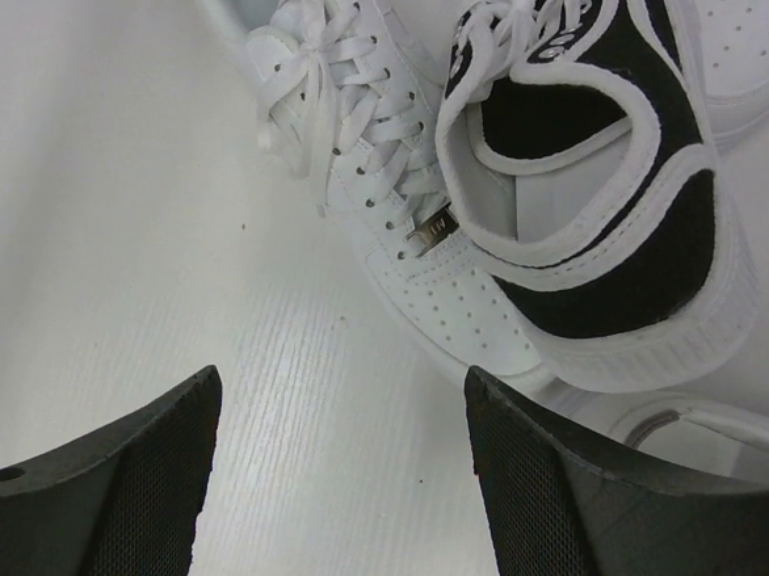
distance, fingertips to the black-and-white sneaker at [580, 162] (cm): 12.9
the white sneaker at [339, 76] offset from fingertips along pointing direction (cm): 12.2
